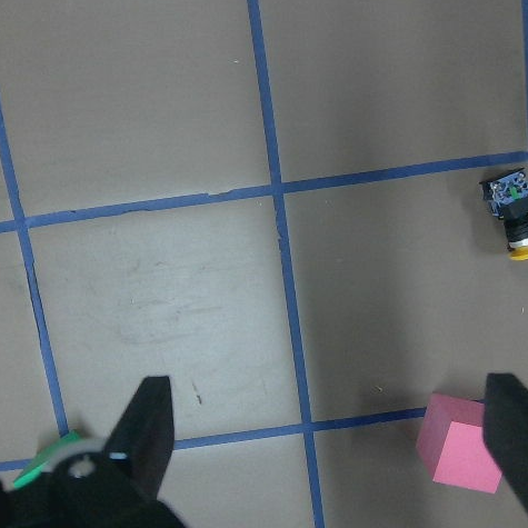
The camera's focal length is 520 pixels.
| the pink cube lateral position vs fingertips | right: 12.7 cm |
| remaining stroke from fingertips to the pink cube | 27.1 cm |
